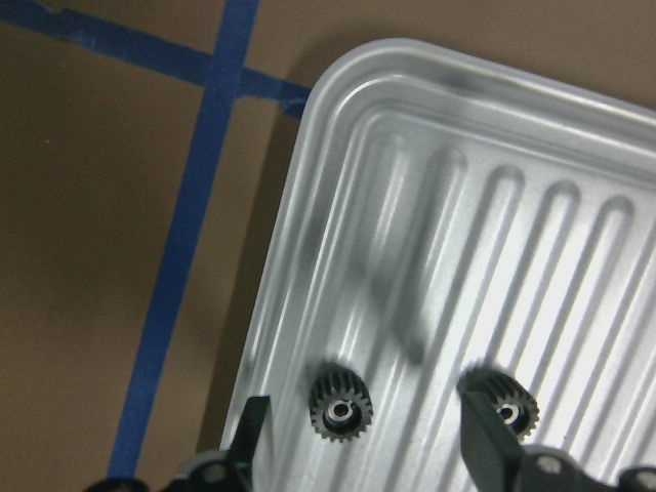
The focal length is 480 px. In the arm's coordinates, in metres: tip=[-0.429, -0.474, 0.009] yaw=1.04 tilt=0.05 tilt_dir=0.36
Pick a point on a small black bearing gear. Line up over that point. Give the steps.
Small black bearing gear: at (340, 402)
Spot straight below the gripper: (364, 416)
Offset right in the image ≈ -0.008 m
Offset up in the image ≈ 0.004 m
Image right, in the arm's axes = (cos(yaw), sin(yaw)) = (cos(1.04), sin(1.04)) = (0.506, 0.862)
Image up, in the arm's axes = (-sin(yaw), cos(yaw)) = (-0.862, 0.506)
Move = offset right × image right + offset up × image up = -0.008 × (0.506, 0.862) + 0.004 × (-0.862, 0.506) = (-0.007, -0.005) m
Target = tip + move = (-0.429, -0.474) + (-0.007, -0.005) = (-0.436, -0.479) m
Distance to move = √((-0.007)² + (-0.005)²) = 0.009 m
Lined up already (within 0.02 m)? 0.009 < 0.02, so yes
